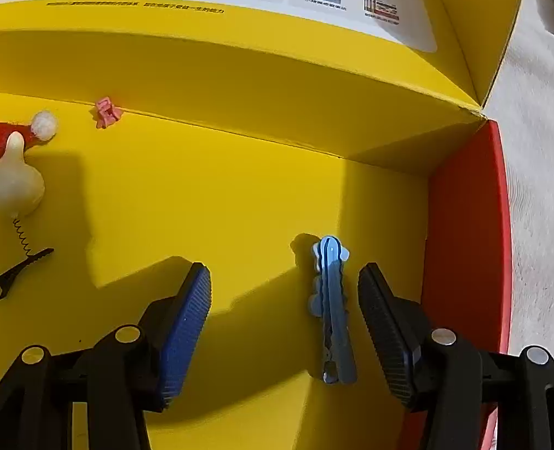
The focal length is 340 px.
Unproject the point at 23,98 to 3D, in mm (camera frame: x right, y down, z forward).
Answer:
(-158, -73, 156)

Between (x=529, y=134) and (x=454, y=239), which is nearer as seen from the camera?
(x=454, y=239)

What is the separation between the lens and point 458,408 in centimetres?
5.4

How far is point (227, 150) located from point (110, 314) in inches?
3.51

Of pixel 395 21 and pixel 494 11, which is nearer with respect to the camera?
pixel 494 11

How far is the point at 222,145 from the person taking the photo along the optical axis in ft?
0.50

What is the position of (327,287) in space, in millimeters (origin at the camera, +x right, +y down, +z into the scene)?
(19, 23, 125)

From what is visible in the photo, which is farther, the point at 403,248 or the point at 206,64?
the point at 403,248

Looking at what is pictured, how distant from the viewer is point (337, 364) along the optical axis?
0.11 metres

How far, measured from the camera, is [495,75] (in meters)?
0.10

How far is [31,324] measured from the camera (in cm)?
11.7

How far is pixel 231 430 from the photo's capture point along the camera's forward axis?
11.3 centimetres

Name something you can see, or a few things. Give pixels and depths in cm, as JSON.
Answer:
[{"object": "blue clip", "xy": [332, 311], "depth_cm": 12.1}, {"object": "small pink clip", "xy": [106, 111], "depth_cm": 14.6}, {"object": "black clip", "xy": [12, 275], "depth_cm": 11.9}, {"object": "box", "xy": [232, 163], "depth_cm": 15.0}]

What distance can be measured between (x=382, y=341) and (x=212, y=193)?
9.2cm

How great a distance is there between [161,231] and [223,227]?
0.087ft

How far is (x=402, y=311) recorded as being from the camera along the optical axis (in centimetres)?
8.8

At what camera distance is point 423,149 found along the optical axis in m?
0.14

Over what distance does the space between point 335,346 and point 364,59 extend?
0.10 metres
